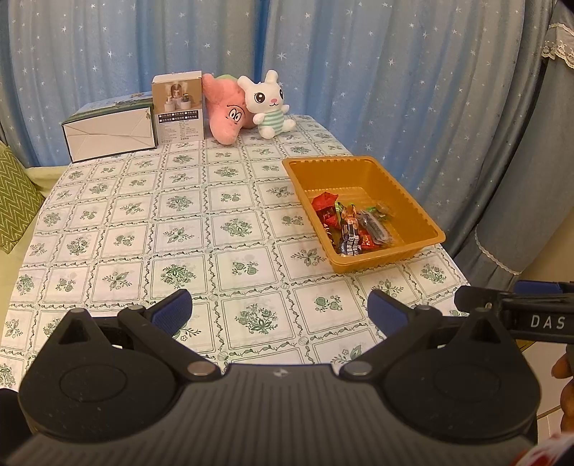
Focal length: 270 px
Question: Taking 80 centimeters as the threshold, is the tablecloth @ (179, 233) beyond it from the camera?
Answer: no

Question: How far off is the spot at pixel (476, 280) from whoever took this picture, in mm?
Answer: 1090 millimeters

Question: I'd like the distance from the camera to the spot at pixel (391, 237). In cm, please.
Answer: 43.5 centimeters

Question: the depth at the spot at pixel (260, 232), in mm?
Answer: 449 millimeters

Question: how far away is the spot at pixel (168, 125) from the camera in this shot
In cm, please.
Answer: 64.1 centimeters

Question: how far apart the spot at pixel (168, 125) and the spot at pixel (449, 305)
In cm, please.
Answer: 75.4 centimeters

